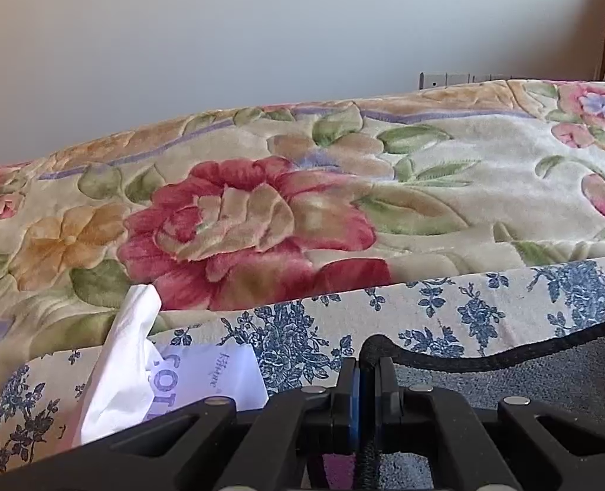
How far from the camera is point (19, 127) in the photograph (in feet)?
4.271

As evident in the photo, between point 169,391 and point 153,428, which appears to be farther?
point 169,391

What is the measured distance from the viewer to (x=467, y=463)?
64mm

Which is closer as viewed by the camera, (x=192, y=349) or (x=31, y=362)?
(x=192, y=349)

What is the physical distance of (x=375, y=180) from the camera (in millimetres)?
485

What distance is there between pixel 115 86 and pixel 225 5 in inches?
17.19

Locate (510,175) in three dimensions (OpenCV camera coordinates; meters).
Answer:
(0.238, -0.084, 0.465)

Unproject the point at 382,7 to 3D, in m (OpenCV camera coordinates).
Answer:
(0.221, -0.746, 1.212)

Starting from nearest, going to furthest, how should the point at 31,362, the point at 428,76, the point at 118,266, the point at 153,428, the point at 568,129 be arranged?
1. the point at 153,428
2. the point at 31,362
3. the point at 118,266
4. the point at 568,129
5. the point at 428,76

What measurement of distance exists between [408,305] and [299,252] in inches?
5.08

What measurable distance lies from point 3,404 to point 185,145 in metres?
0.420

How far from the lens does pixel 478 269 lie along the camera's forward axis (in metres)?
0.318

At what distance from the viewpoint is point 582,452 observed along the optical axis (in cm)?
6.6

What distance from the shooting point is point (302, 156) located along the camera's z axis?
1.766 feet

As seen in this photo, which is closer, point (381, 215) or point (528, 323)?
point (528, 323)

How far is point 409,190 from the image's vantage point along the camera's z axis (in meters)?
0.459

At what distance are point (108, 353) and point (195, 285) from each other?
0.217 meters

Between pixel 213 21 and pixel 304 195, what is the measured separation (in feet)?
3.323

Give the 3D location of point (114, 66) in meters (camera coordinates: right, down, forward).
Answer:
(-0.621, -0.571, 1.245)

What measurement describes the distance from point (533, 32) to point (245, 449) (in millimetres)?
1624

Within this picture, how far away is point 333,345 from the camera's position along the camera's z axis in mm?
273

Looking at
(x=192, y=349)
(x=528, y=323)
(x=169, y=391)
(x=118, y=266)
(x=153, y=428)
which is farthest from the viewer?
(x=118, y=266)

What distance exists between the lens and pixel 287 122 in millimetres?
602
